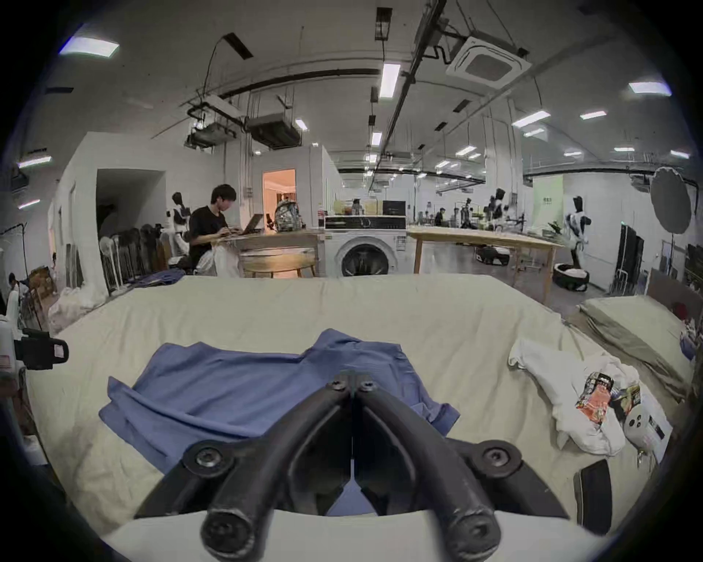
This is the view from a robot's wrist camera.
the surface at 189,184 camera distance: 393.0 centimetres
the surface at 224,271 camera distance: 151.5 centimetres
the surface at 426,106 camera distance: 551.1 centimetres
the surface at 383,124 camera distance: 687.6 centimetres
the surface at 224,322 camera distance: 54.2 centimetres
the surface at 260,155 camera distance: 553.4 centimetres
